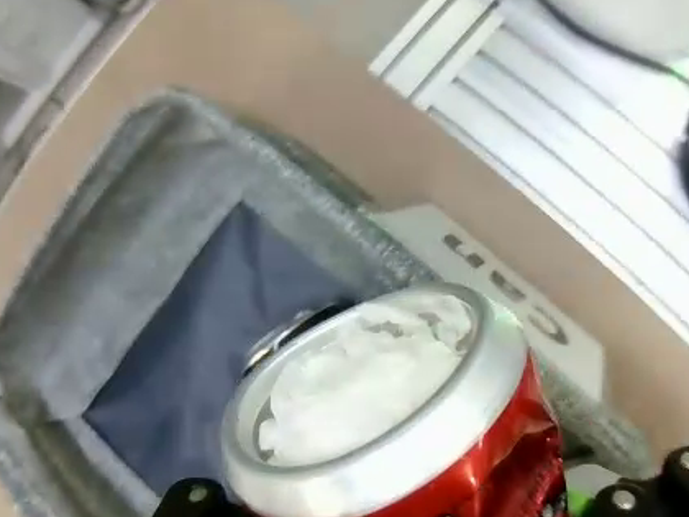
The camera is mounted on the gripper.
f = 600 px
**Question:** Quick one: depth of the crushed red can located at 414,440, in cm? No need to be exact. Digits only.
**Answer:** 8

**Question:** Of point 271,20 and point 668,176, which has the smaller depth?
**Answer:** point 271,20

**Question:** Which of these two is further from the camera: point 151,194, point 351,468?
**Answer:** point 151,194

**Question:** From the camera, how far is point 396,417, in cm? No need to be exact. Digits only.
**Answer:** 9

